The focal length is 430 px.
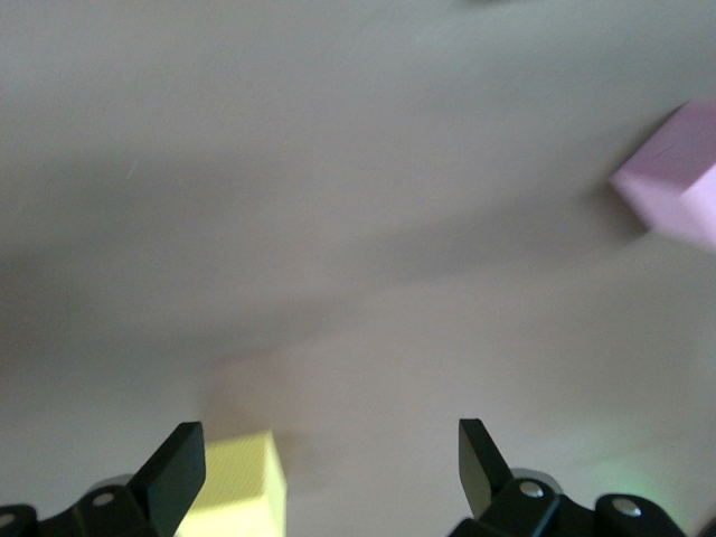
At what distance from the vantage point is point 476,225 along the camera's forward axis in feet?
0.962

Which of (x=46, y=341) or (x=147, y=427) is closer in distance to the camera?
(x=46, y=341)

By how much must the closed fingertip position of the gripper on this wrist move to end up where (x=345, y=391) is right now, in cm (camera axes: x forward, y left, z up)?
(16.4, 0.1, -3.2)

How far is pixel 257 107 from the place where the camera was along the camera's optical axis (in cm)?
24.3

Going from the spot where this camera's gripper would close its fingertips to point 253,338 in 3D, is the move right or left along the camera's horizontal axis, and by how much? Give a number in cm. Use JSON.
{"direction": "left", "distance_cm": 6.3}

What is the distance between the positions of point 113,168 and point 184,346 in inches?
4.82

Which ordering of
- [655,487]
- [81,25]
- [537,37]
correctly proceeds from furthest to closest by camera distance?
[655,487] → [537,37] → [81,25]

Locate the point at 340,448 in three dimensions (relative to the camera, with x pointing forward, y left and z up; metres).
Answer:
(0.349, 0.016, -0.144)

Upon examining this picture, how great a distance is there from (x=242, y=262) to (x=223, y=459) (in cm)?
15.0

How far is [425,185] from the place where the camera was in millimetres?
277

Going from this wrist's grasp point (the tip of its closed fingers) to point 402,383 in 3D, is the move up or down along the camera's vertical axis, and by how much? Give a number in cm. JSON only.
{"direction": "down", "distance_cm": 2.7}

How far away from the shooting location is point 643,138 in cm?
28.8

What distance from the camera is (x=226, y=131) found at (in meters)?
0.246

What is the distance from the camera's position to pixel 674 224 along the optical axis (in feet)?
0.943

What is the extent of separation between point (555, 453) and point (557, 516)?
34.2 cm

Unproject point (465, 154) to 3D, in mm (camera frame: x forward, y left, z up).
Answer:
(274, -67, 73)

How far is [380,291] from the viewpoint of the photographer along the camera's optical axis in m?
0.301

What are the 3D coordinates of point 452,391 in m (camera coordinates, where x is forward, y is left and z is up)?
(0.346, -0.073, -0.097)

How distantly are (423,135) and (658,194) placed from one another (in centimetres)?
15.2

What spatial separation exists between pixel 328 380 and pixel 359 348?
0.035m

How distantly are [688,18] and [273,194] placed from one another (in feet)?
0.896

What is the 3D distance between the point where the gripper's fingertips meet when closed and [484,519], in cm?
8.2

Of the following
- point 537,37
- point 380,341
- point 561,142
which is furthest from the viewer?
point 380,341

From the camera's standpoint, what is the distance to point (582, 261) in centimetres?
31.7

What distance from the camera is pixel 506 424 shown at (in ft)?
1.211
